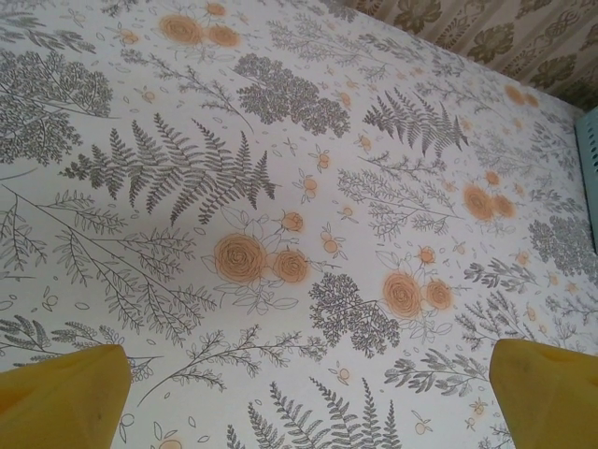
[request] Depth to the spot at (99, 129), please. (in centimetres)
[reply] about 27.6 centimeters
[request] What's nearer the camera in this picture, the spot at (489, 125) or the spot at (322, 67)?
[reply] the spot at (322, 67)
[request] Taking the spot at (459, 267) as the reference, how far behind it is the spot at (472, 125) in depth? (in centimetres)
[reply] about 11.9 centimeters
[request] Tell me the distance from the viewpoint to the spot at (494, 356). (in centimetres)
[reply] about 9.2 centimeters
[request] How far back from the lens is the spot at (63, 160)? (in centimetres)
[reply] about 25.6 centimeters
